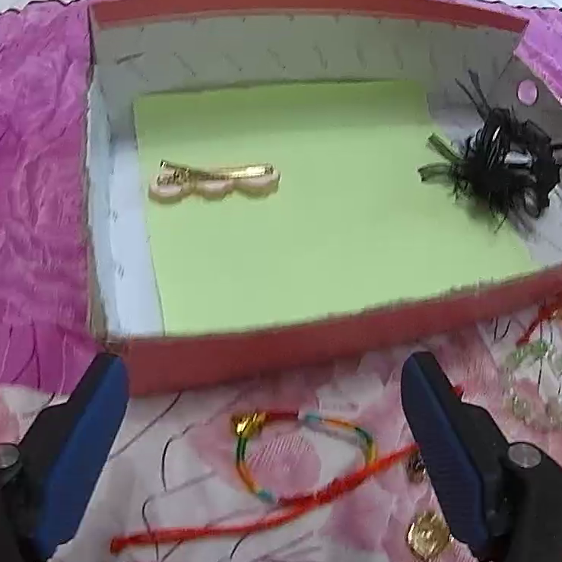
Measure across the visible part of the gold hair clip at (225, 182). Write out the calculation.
Real size ≈ 6.6 cm
Endpoints: (149, 182), (279, 182)
Size in the image = 279 − 149 = 130 px
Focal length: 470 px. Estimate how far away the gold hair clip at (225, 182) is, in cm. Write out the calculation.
Distance = focal length × real size / size in the image = 470 × 6.6 / 130 = 23.9 cm
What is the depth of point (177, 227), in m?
0.222
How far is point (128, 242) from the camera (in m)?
0.214
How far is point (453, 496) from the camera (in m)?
0.071
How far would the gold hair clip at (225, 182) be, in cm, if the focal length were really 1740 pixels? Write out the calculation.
Distance = focal length × real size / size in the image = 1740 × 6.6 / 130 = 88.3 cm
